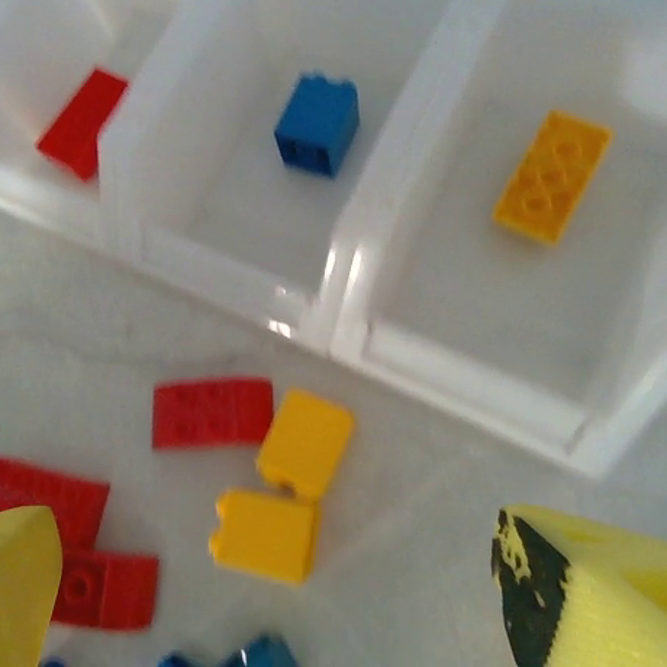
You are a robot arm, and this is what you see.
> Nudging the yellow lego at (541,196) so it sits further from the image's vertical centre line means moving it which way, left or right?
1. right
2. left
1. right
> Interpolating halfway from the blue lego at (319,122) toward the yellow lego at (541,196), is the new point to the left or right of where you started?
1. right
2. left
1. right
